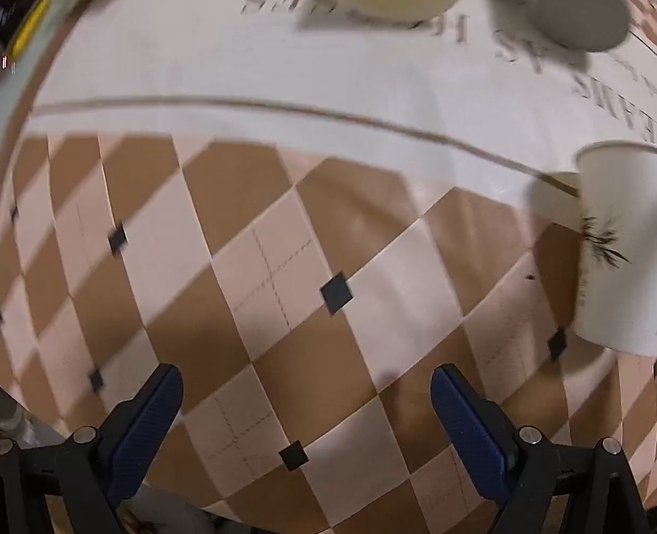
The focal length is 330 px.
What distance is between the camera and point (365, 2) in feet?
0.45

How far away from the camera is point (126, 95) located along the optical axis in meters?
0.15

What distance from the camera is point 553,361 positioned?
138mm

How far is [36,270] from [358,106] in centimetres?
22.3

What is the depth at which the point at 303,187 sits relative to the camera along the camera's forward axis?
0.485 ft

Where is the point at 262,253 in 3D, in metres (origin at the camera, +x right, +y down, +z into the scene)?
(-0.030, -0.006, 0.147)

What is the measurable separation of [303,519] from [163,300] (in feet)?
0.46

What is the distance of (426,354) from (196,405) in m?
0.12

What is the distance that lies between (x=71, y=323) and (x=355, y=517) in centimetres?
19.7

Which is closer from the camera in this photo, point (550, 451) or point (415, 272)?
point (550, 451)

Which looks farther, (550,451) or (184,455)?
(184,455)

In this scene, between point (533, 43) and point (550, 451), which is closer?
point (550, 451)

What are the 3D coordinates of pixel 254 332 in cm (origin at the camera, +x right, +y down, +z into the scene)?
(-3.4, 3.0, 14.5)

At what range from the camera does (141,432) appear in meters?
0.07

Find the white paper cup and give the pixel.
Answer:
(632,248)

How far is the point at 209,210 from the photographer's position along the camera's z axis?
0.15 metres

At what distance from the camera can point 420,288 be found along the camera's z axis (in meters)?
0.14

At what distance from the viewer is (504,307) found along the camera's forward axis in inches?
5.56
